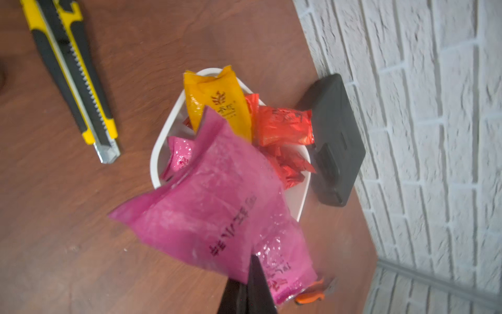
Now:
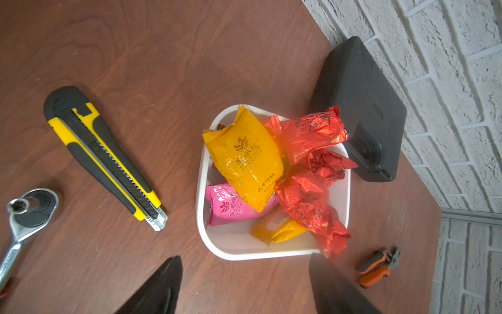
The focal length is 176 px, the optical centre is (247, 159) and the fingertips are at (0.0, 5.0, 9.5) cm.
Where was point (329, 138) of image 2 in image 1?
[297, 134]
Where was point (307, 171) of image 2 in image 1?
[272, 157]
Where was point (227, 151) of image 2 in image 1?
[202, 98]
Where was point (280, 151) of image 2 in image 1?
[252, 129]
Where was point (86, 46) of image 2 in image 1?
out of view
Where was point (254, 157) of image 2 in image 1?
[227, 117]
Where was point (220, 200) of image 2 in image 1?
[181, 155]
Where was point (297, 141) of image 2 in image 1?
[269, 126]
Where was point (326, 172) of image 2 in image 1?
[289, 170]
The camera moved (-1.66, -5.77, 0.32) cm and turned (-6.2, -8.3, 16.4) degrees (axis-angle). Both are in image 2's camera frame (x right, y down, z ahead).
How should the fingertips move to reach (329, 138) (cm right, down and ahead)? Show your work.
In image 1: (297, 134)
Lens distortion: small
With the camera's turn undone = (297, 134) rotated by (6.2, 8.3, -16.4) degrees = (314, 94)
Parallax in y = 94 - 138 = -44 px
Pixels from centre = 94 - 159 = -65 px
Depth = (focal length × move down - pixels from centre × move ahead) / parallax = (176 × (-5.77) - (-65) × 0.32) / (-44) = (-1015.52 - (-20.8)) / (-44) = -994.72 / (-44) = 22.6 cm
Right of the camera = (x - centre x) × depth / focal length = (329 - 247) × 22.6 / 176 = 10.5 cm
Down from the camera = (y - centre y) × depth / focal length = (138 - 159) × 22.6 / 176 = -2.7 cm
From the fingertips = (right, down, depth) - fingertips = (10.5, -2.7, 22.6) - (0.0, 5.0, 9.5) = (10.5, -7.7, 13.1) cm
Would closing now pinch that exact spot? no
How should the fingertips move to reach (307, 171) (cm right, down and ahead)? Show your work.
In image 1: (272, 157)
Lens distortion: small
With the camera's turn undone = (272, 157) rotated by (6.2, 8.3, -16.4) degrees = (294, 127)
Parallax in y = 127 - 171 = -44 px
Pixels from centre = 127 - 159 = -32 px
Depth = (focal length × move down - pixels from centre × move ahead) / parallax = (176 × (-5.77) - (-32) × 0.32) / (-44) = (-1015.52 - (-10.24)) / (-44) = -1005.28 / (-44) = 22.8 cm
Right of the camera ≈ 7.7 cm
Down from the camera ≈ 1.4 cm
From the fingertips = (right, down, depth) - fingertips = (7.7, 1.4, 22.8) - (0.0, 5.0, 9.5) = (7.7, -3.6, 13.3) cm
Would closing now pinch that exact spot? no
